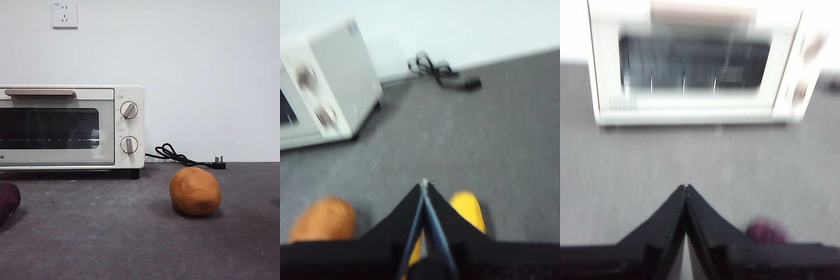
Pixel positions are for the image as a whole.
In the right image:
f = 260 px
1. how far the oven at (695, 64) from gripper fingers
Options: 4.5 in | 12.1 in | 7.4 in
12.1 in
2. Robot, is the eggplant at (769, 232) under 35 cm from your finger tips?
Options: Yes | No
Yes
